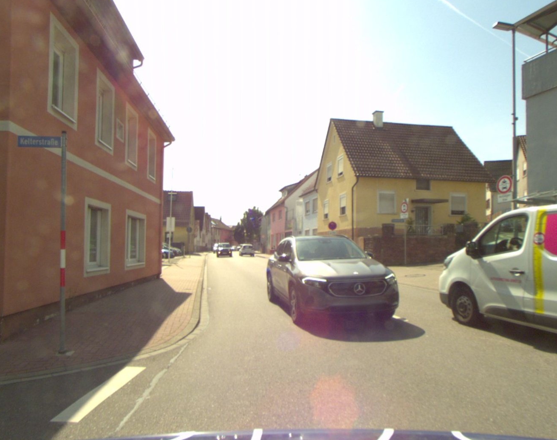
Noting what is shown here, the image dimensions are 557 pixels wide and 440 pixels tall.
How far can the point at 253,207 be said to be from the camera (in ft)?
233

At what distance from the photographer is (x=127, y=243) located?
12.1 meters

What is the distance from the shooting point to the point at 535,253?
5311 mm

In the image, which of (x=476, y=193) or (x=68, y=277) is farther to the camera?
(x=476, y=193)

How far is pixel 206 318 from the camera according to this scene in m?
8.21

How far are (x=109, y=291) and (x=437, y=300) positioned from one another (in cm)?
880

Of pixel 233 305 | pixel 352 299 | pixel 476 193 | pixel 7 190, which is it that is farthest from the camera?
pixel 476 193

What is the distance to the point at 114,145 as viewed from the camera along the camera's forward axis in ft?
32.6

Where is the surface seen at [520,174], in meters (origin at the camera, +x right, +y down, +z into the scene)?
(25.30, -4.63, 42.36)

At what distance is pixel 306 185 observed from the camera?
1735 inches

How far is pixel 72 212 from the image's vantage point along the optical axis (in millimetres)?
7484

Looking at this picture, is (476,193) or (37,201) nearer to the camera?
(37,201)

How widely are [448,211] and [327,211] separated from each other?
861 cm

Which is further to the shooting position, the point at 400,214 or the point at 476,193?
the point at 476,193

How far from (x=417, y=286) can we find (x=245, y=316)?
782cm

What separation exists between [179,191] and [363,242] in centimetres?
3854

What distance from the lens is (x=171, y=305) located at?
941 cm

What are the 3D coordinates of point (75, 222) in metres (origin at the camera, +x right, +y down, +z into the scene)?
(-4.15, 0.06, 7.69)

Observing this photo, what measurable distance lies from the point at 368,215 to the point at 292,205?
20.4 meters

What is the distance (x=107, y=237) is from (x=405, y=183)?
64.9 feet

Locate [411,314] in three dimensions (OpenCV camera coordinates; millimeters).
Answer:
(2953, 2115, 8729)

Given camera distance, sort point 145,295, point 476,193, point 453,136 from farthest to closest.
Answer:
1. point 453,136
2. point 476,193
3. point 145,295

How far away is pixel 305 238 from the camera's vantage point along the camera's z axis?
3713 centimetres
